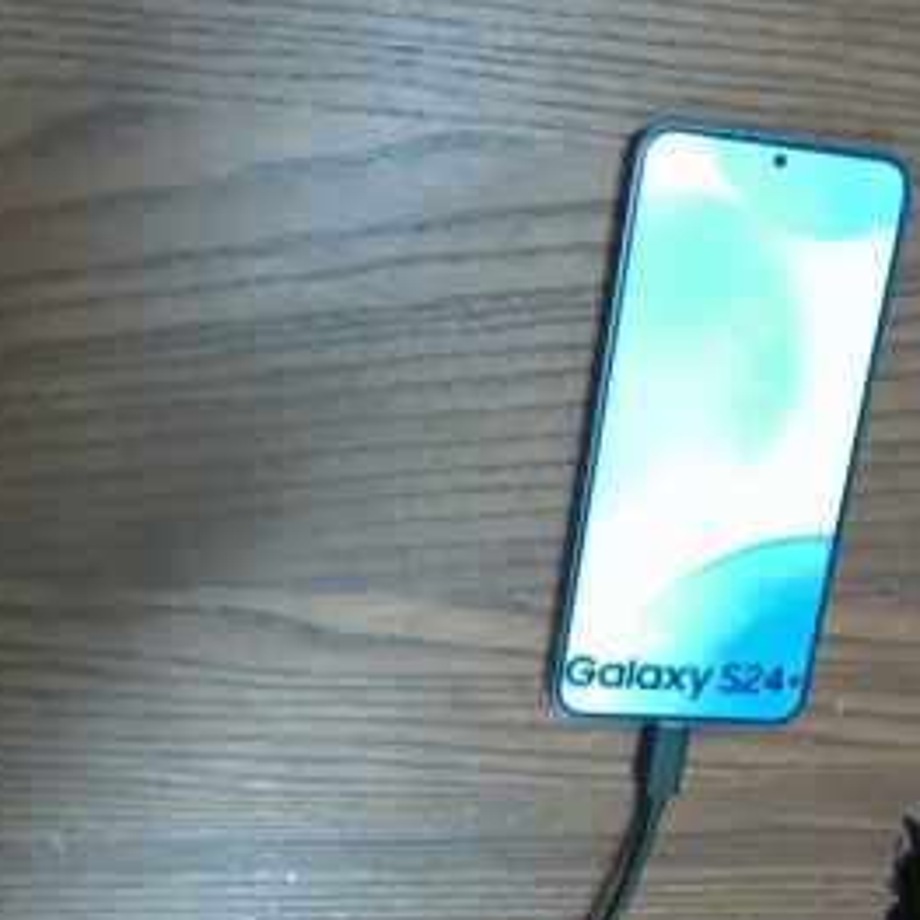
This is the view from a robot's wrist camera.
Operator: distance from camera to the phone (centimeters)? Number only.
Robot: 29.0
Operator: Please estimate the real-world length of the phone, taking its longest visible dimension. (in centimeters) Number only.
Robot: 15.6
